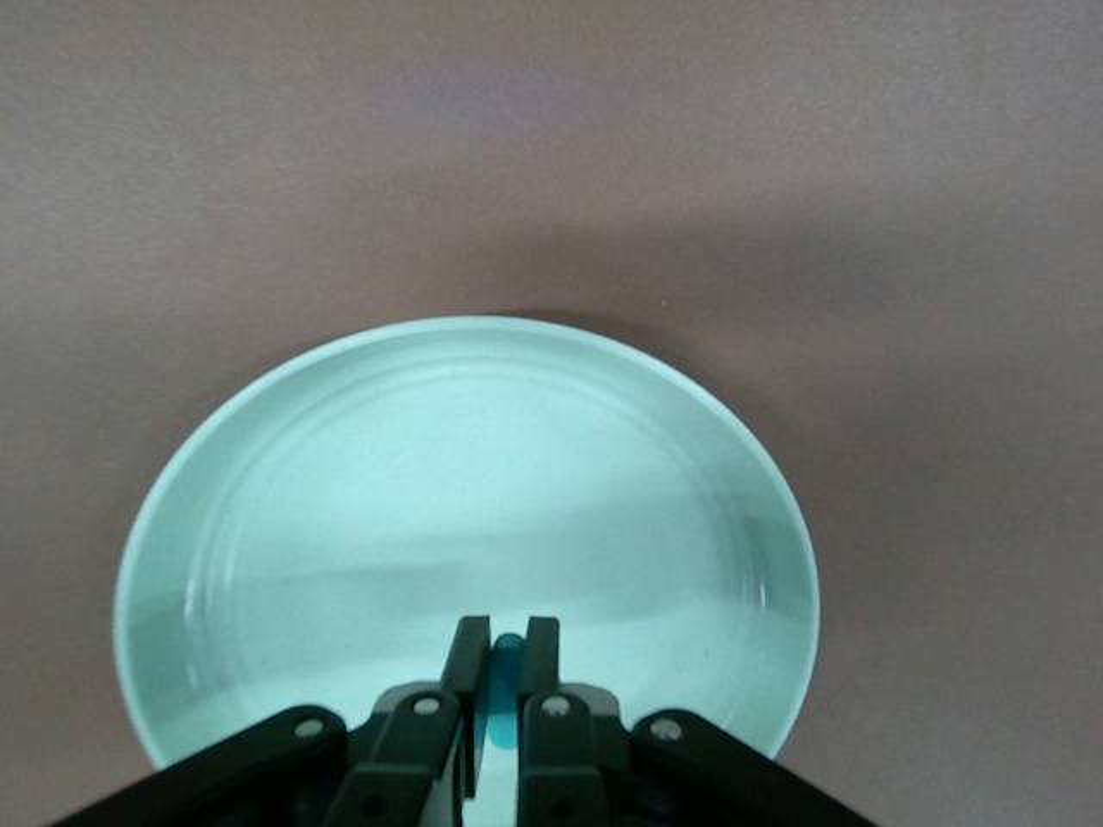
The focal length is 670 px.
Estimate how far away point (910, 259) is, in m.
0.193
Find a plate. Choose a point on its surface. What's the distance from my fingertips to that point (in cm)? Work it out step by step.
Where the fingertips would meet: at (511, 659), depth ~ 16.4 cm
Plate: at (426, 472), depth ~ 19.5 cm
Forward = object depth - fingertip depth = 19.5 - 16.4 = 3.1 cm
Right of the fingertips ~ -2.7 cm
Down from the fingertips ~ -4.3 cm
Distance = sqrt(forward**2 + right**2 + down**2) = sqrt(3.1**2 + (-2.7)**2 + (-4.3)**2) = 5.9 cm
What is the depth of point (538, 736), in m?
0.110
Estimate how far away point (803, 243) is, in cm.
19.0
